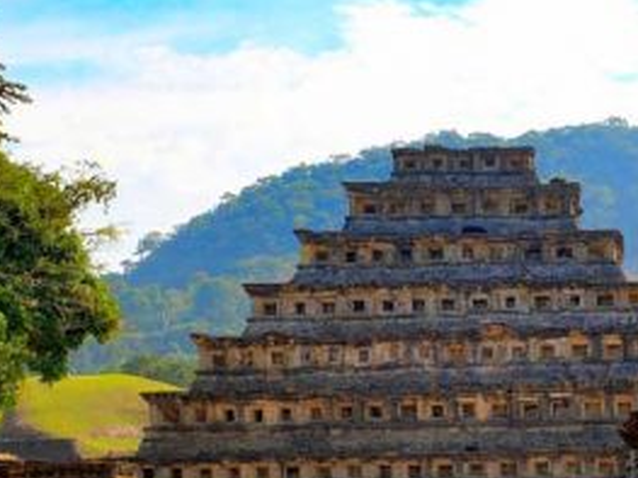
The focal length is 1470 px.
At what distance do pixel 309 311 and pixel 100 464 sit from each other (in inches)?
545

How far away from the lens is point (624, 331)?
5639 centimetres

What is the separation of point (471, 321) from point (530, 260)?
4840 mm

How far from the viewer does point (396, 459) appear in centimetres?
5498

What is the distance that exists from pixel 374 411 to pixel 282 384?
12.4 feet

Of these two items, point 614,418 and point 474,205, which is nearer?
point 614,418

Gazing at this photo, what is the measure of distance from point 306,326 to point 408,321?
410 cm

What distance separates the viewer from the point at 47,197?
1909 inches

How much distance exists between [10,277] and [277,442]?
12.0 metres

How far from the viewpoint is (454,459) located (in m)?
54.4

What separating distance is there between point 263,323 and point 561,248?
1302 cm

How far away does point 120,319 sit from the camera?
6096 centimetres

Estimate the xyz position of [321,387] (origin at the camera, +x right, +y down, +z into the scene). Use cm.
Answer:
(11, 576, 5717)

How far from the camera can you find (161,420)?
57.2 meters

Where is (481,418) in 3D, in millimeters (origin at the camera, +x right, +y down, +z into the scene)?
(6177, 6843, 55430)

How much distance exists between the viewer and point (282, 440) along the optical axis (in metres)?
56.2

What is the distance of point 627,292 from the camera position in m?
58.5

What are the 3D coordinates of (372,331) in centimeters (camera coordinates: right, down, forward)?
(213, 368, 5855)

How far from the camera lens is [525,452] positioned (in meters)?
53.8
